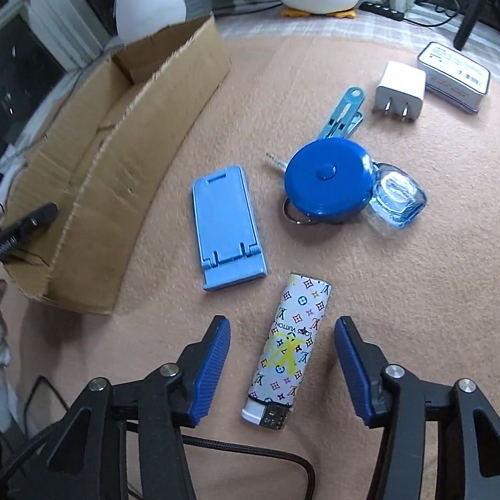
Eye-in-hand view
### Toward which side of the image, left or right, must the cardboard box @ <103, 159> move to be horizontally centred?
Right

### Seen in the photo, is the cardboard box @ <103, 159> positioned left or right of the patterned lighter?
Left

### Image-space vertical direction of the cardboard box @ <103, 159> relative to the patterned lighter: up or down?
Up

